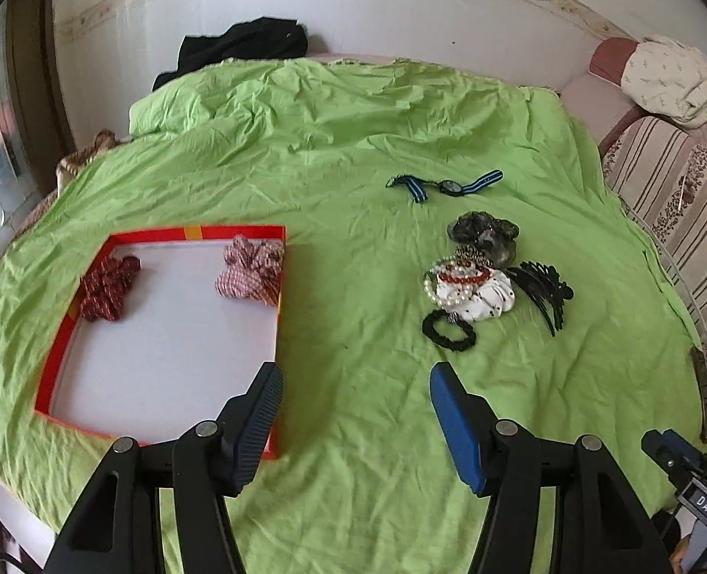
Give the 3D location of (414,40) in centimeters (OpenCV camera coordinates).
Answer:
(16.6, -68.9, 63.2)

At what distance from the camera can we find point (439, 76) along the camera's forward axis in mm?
513

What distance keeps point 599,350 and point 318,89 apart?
0.648 metres

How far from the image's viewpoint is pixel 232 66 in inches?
20.11

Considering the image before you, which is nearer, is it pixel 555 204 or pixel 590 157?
pixel 555 204

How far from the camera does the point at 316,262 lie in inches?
14.07

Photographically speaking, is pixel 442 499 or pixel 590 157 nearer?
pixel 442 499

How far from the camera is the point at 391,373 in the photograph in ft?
0.882

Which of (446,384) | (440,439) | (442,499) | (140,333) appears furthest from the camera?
(140,333)

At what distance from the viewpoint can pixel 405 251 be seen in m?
0.379

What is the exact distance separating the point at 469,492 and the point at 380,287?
22.9cm

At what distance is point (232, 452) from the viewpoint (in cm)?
6.8

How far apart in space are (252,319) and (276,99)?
46.0 centimetres

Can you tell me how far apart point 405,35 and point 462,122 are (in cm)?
38.9

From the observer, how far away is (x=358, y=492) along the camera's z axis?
0.629 feet

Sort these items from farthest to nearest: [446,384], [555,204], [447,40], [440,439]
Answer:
[447,40] > [555,204] > [440,439] > [446,384]

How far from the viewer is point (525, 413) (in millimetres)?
223

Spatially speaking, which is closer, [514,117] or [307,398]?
[307,398]

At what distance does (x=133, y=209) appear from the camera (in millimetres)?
397

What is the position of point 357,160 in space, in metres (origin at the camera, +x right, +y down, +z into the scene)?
(0.006, -0.225, 0.510)

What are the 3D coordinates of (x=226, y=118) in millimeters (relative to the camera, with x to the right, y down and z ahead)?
(-259, -344, 512)

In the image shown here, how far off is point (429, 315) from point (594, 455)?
26.2 cm

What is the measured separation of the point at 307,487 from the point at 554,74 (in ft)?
3.738
